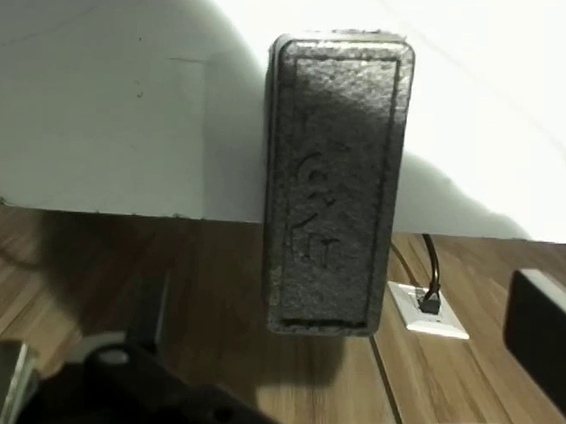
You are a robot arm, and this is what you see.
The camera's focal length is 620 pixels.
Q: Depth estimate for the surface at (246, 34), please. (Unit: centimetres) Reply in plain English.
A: The surface at (246, 34) appears at a camera distance of 25.3 centimetres.
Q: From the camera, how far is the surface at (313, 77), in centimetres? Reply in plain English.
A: In camera coordinates, the surface at (313, 77) has a depth of 22.4 centimetres.
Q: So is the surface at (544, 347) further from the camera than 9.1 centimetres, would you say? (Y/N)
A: Y
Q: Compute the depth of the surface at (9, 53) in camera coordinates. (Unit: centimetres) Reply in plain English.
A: The surface at (9, 53) sits 25.6 centimetres from the camera.
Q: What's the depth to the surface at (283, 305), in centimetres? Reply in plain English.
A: Seen from the camera, the surface at (283, 305) lies at a depth of 25.6 centimetres.
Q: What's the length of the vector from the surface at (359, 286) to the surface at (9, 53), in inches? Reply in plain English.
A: The distance from the surface at (359, 286) to the surface at (9, 53) is 6.9 inches.
